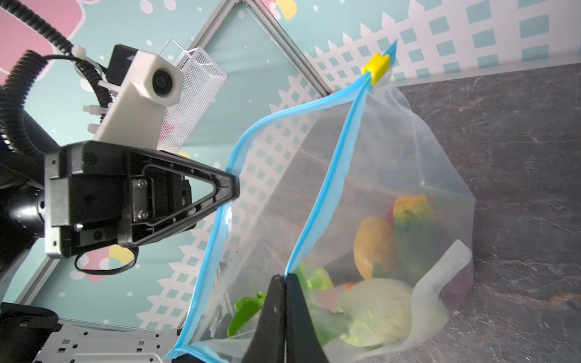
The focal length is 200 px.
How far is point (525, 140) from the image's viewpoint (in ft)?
0.94

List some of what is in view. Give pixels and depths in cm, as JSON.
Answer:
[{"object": "zipper", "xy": [331, 178], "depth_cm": 10.5}]

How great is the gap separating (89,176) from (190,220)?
0.07m

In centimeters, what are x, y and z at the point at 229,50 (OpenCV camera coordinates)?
(-17.2, -35.4, 62.3)

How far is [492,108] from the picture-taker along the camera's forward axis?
1.111 feet

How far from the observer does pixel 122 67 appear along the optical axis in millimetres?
160

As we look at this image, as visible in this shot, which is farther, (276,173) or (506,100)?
(276,173)

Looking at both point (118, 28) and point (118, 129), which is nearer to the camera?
point (118, 129)

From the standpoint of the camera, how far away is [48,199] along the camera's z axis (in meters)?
0.12

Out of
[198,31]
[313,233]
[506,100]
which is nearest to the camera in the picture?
[313,233]

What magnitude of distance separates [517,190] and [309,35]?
0.59 m

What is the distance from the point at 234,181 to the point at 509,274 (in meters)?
0.34

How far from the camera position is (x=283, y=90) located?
0.73 metres

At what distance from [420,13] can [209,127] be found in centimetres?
58.3

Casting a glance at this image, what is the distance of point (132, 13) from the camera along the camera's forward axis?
50.7cm

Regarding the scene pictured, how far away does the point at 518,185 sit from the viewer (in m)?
0.27

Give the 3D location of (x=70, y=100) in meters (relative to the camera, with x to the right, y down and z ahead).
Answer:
(-0.520, -0.164, 0.489)

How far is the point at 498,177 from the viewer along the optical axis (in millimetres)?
291
